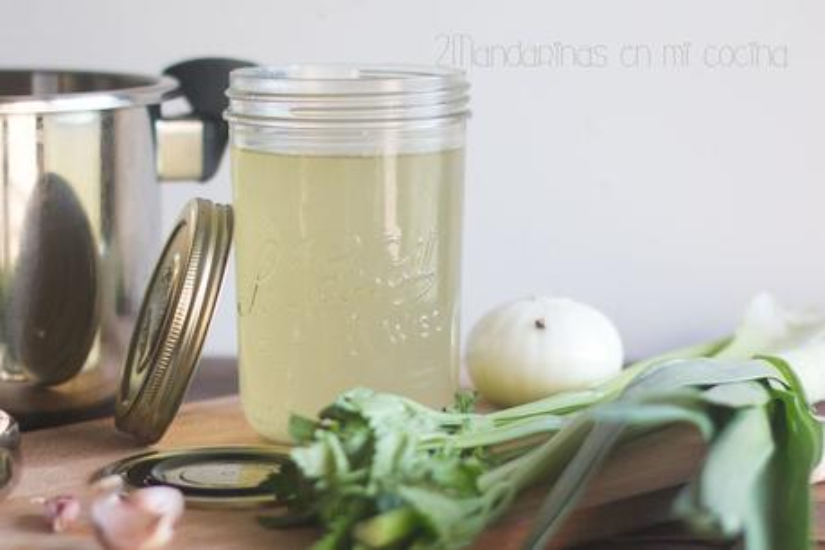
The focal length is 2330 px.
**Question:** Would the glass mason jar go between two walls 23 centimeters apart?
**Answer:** Yep.

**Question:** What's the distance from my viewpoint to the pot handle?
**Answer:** Around 114.7 centimeters.

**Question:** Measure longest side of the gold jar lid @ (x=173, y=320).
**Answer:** Around 11.0 centimeters.

